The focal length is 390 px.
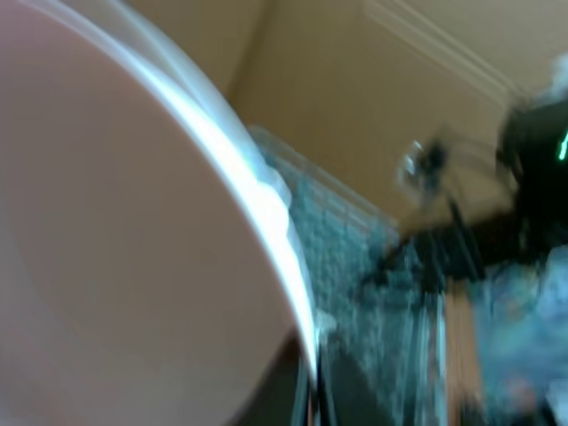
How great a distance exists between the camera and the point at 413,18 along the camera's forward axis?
0.805 meters

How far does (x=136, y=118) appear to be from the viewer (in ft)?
0.300

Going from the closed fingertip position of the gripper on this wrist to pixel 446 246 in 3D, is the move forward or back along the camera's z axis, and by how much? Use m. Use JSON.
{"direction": "forward", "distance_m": 0.193}

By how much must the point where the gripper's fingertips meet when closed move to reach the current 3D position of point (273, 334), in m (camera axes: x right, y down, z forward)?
(-0.009, -0.004, 0.000)

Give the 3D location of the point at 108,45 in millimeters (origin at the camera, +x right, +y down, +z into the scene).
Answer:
(-39, -37, 88)

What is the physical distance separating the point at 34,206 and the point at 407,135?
88.4 centimetres

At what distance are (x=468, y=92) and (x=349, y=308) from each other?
0.544m

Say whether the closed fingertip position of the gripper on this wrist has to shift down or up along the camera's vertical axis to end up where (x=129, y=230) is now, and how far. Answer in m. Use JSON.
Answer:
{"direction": "up", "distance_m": 0.030}

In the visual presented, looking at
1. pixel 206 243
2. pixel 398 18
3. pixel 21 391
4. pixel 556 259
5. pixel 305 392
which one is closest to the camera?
pixel 305 392

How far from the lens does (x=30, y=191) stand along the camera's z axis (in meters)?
0.108

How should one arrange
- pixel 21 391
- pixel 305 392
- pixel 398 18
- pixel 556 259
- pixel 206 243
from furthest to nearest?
pixel 398 18 → pixel 556 259 → pixel 21 391 → pixel 206 243 → pixel 305 392

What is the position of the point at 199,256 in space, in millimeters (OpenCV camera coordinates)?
(-21, 11, 97)

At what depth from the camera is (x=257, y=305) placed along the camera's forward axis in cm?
9.5

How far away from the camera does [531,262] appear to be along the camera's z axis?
0.959ft

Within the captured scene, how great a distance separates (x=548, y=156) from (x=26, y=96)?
0.967ft

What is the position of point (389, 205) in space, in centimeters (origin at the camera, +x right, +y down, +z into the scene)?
(27.2, -2.0, 97.2)

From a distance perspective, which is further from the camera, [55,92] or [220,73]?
[220,73]

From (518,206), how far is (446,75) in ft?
2.079

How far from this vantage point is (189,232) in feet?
0.314

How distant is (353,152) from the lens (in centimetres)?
96.3

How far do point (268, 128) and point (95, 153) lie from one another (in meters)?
0.960

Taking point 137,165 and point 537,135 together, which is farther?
point 537,135

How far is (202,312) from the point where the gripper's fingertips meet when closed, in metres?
0.029

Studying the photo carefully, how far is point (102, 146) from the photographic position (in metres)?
0.097

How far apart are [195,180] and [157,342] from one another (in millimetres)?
48

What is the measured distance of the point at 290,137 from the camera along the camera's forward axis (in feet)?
3.339

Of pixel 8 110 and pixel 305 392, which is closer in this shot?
pixel 305 392
